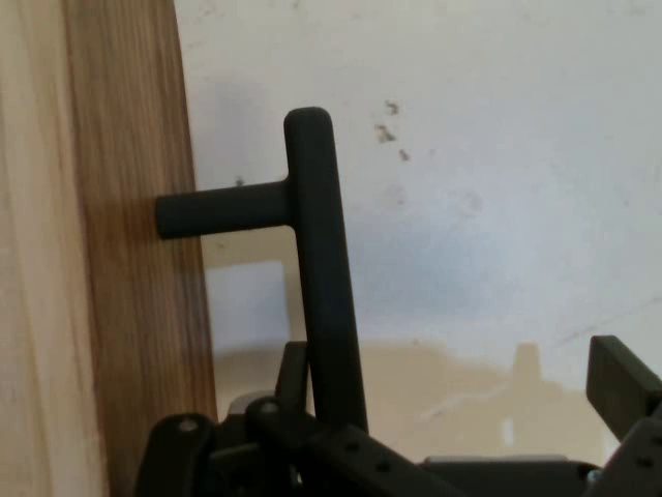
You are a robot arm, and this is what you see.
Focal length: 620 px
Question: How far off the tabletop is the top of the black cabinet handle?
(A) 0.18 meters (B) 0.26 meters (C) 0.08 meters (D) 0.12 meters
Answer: C

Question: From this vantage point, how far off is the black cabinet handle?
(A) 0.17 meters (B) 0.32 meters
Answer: A

